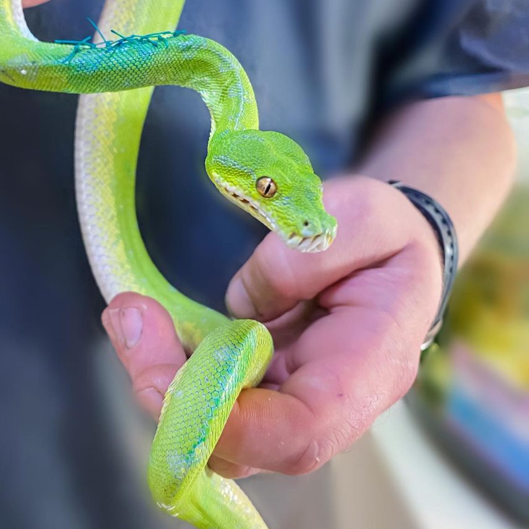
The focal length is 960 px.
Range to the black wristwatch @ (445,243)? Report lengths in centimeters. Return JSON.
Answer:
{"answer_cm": 40.3}
